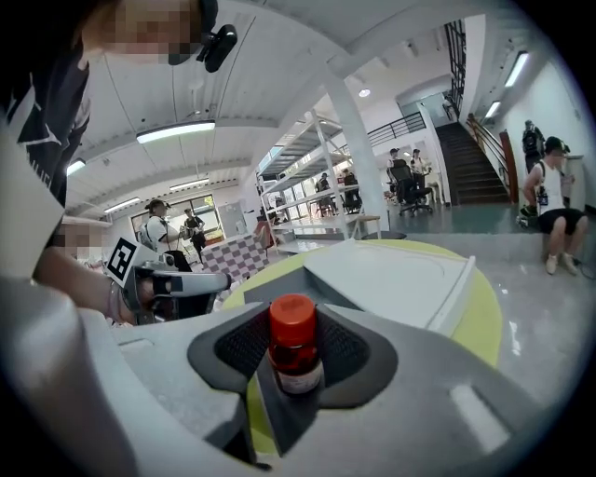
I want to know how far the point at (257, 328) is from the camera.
0.08 metres
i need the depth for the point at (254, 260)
1.48 metres
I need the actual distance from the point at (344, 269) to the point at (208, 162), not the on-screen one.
4.49 metres
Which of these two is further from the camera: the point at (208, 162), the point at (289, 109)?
the point at (208, 162)
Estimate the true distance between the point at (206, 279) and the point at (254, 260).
1.39 metres
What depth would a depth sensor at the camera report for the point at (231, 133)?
2.47 metres
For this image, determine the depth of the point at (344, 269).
0.21 metres
